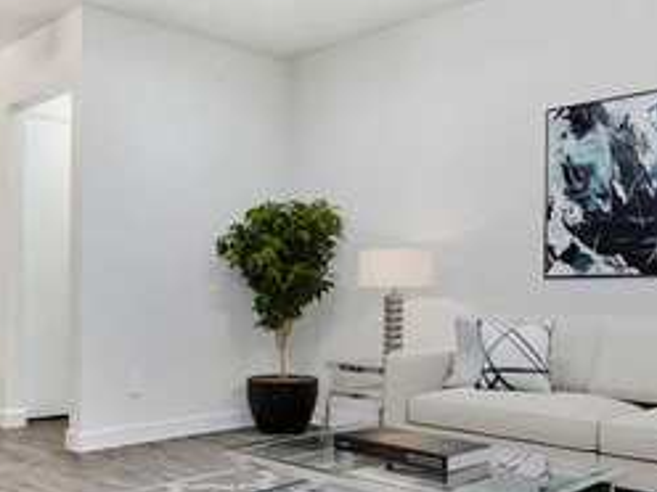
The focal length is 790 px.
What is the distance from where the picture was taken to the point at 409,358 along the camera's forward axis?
414 centimetres

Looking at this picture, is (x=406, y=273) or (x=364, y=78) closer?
(x=406, y=273)

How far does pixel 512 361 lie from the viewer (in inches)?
156

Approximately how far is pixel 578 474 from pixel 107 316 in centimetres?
293

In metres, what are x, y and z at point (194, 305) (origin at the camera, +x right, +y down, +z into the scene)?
(-0.88, 0.39, 5.04)

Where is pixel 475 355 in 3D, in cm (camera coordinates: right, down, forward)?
(71, 56, 409)

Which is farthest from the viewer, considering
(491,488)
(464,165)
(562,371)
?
(464,165)

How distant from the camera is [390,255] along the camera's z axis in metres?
4.51

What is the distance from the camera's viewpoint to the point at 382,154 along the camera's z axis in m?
5.17

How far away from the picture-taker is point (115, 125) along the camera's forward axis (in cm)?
463

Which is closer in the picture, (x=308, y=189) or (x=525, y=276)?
(x=525, y=276)

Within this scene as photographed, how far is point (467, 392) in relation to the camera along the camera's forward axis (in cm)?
390

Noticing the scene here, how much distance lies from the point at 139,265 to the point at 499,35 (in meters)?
2.46

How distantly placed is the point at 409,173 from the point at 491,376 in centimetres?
154

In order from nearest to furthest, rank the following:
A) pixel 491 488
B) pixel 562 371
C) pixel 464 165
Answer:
pixel 491 488 → pixel 562 371 → pixel 464 165

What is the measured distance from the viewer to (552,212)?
439 centimetres

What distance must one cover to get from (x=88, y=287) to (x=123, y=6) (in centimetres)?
165

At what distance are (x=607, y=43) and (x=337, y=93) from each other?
179 cm

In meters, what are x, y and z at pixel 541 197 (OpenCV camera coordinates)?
(1.11, -0.25, 4.45)

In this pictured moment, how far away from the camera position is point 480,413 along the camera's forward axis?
3.66 metres

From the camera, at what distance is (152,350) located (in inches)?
189

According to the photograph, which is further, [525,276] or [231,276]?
[231,276]

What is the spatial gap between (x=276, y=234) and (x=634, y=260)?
2.03 m
